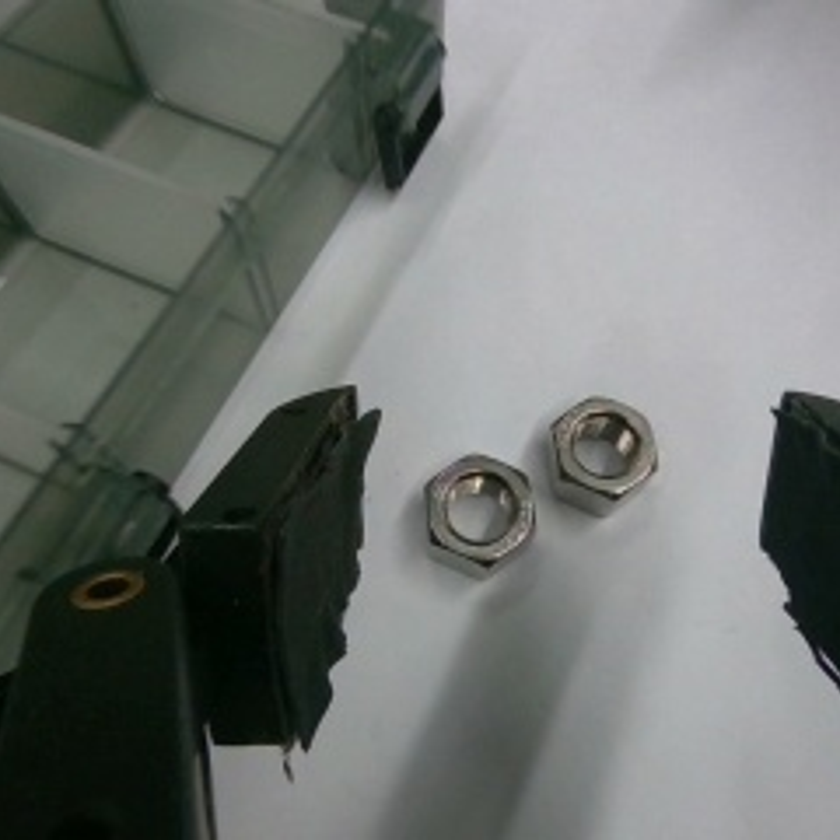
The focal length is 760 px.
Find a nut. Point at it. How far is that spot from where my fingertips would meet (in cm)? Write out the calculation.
Where the fingertips would meet: at (561, 471), depth ≈ 11.4 cm
Nut: at (607, 425), depth ≈ 16.0 cm
Ahead = object depth − fingertip depth = 16.0 − 11.4 = 4.6 cm
Right of the fingertips ≈ 1.3 cm
Down from the fingertips ≈ -0.7 cm
Distance = √(ahead² + right² + down²) = √(4.6² + 1.3² + (-0.7)²) = 4.8 cm
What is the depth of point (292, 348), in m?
0.171
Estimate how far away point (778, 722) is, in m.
0.147
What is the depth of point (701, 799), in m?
0.140
